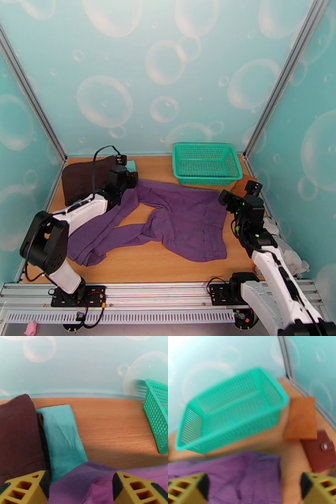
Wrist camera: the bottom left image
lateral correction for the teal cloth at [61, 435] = left
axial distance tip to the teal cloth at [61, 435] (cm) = 15
